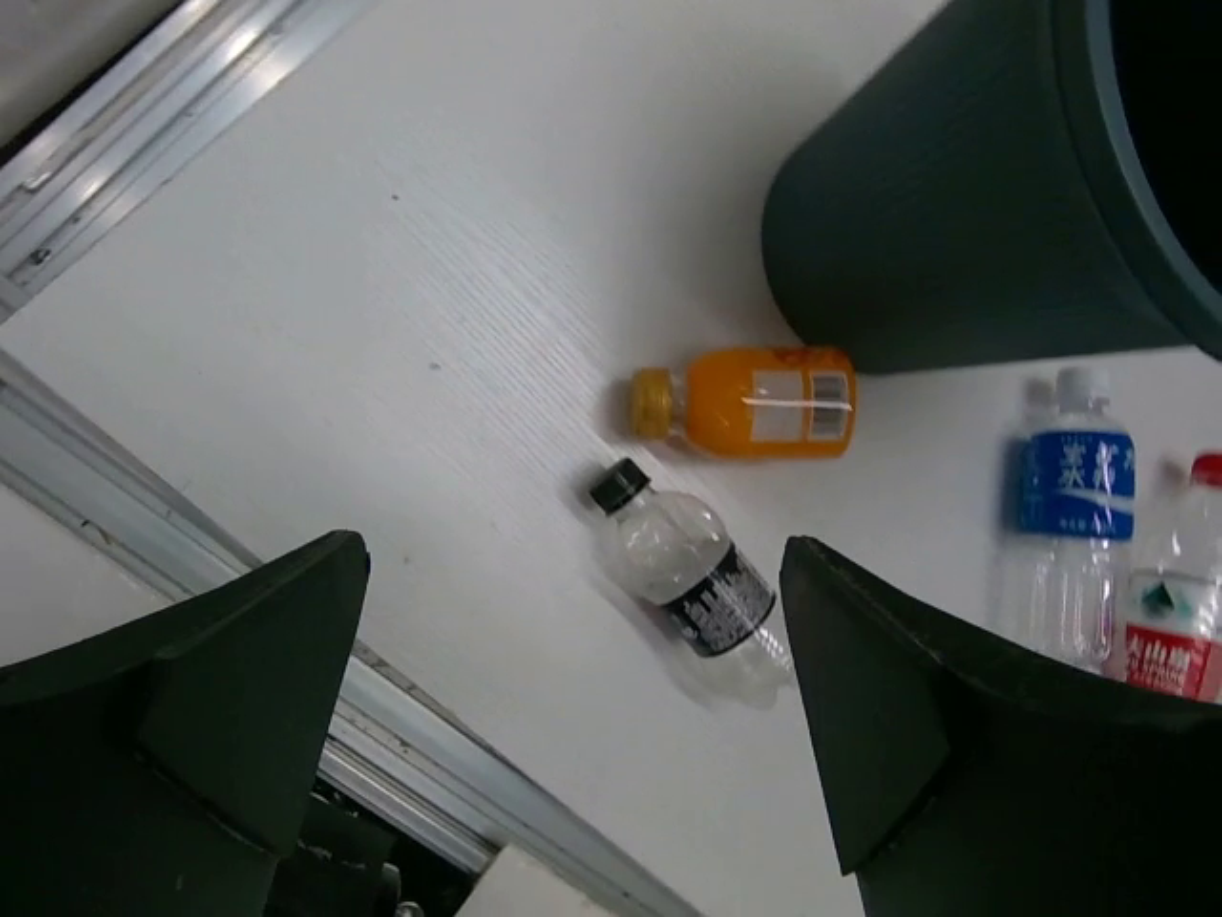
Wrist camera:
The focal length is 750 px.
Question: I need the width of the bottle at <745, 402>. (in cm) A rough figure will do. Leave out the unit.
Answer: 6

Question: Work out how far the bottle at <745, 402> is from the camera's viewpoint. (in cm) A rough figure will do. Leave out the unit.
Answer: 39

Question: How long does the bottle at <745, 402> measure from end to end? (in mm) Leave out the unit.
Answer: 117

